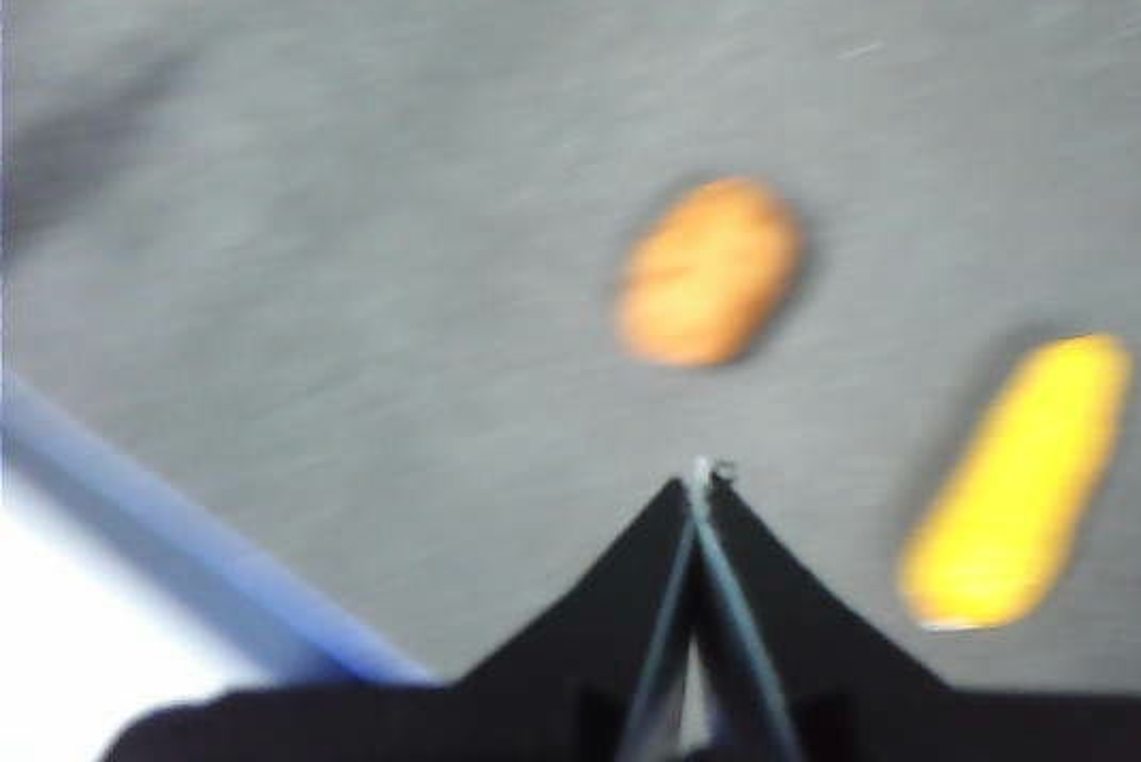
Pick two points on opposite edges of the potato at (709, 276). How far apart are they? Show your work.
Actual span ~ 6.6 cm
Edge pixels: (651, 229), (764, 322)
Span in pixels = sqrt((764 - 651)**2 + (322 - 229)**2) = 146 px
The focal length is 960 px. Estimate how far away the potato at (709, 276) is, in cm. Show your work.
Distance from the camera = focal length * actual span / span in pixels = 960 * 6.6 / 146 = 43.4 cm
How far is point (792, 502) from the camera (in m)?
0.419
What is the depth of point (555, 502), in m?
0.428
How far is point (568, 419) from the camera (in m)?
0.445
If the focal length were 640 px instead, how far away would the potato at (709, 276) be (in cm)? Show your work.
Distance from the camera = focal length * actual span / span in pixels = 640 * 6.6 / 146 = 28.9 cm
